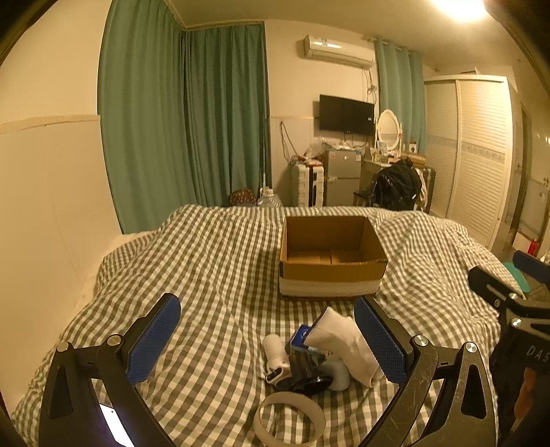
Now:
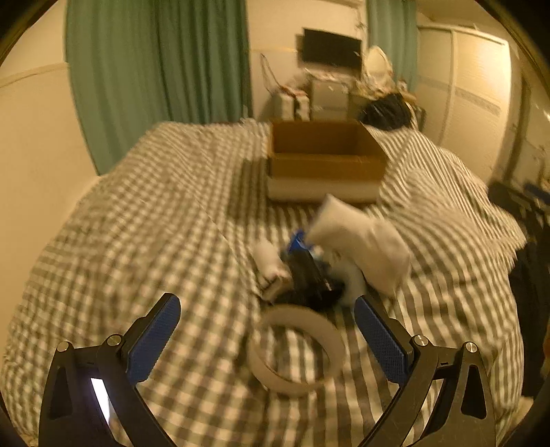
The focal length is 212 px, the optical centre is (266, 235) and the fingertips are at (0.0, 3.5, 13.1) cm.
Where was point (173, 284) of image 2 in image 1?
[198, 369]
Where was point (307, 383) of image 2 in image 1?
[295, 444]
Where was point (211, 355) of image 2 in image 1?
[227, 420]
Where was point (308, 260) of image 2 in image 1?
[304, 360]
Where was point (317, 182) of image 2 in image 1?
[322, 282]
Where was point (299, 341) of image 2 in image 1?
[293, 415]
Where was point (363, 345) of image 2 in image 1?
[342, 419]
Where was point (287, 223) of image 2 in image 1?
[294, 317]
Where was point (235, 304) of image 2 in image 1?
[246, 387]
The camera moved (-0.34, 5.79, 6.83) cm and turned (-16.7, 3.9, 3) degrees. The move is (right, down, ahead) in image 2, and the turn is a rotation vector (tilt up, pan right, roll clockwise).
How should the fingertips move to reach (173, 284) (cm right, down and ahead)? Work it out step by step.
Match in image 1: (198, 369)
Lens distortion: too large to triangulate
Depth by eye ≈ 18.1 cm
Right of the camera ≈ -8.7 cm
Down from the camera ≈ 4.6 cm
Offset = (right, down, depth) − fingertips = (-8.7, 4.6, 18.1) − (0.0, 3.5, 13.1) = (-8.7, 1.1, 5.0) cm
Would the fingertips close on that exact spot? no
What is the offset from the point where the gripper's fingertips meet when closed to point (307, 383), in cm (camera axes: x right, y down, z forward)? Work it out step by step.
Match in image 1: (295, 444)
Lens distortion: too large to triangulate
Depth by eye ≈ 13.9 cm
Right of the camera ≈ 3.3 cm
Down from the camera ≈ 12.0 cm
Offset = (right, down, depth) − fingertips = (3.3, 12.0, 13.9) − (0.0, 3.5, 13.1) = (3.3, 8.5, 0.8) cm
Would the fingertips close on that exact spot? no
